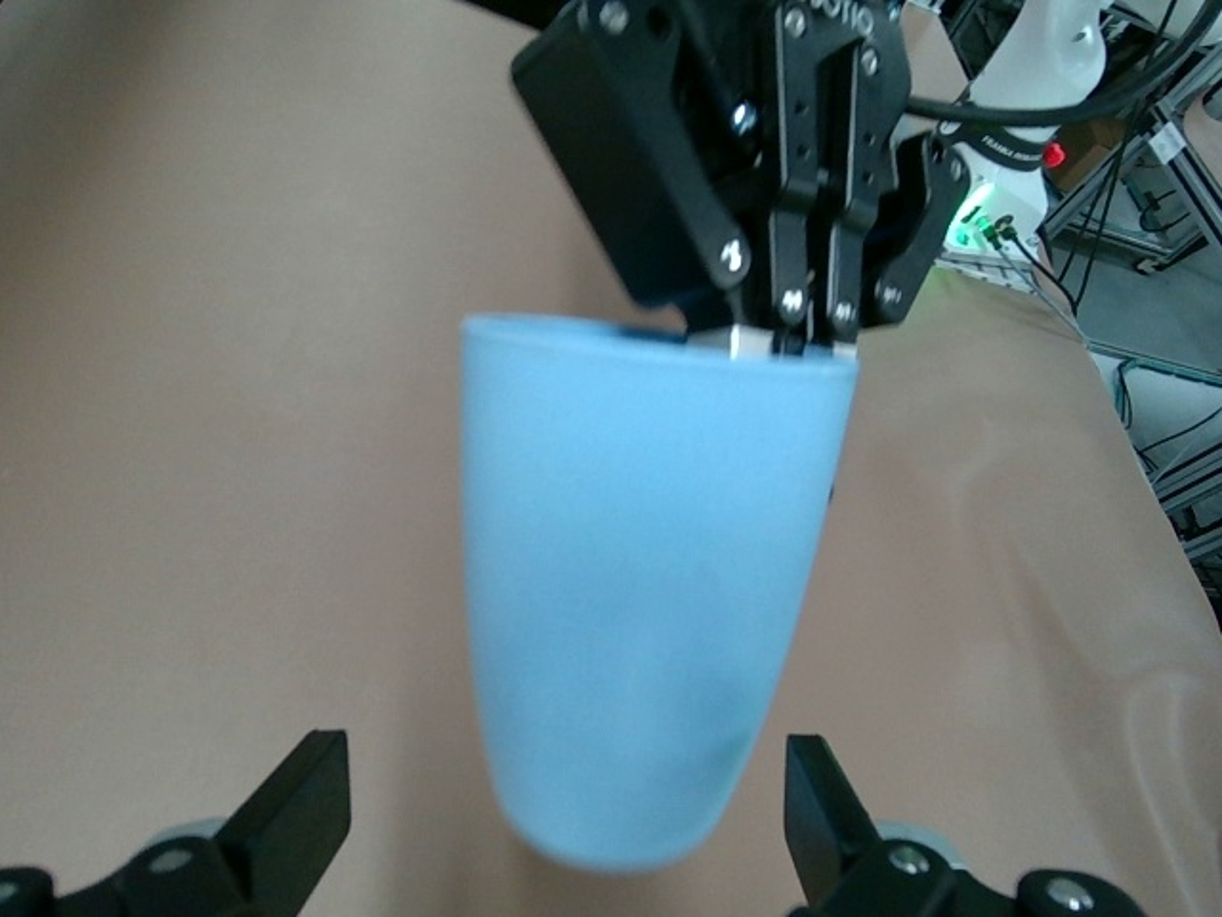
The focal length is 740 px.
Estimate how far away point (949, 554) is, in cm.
66.3
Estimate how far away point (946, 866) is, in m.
0.102
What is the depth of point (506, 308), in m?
0.641
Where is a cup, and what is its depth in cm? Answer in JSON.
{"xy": [646, 472], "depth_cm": 17.4}
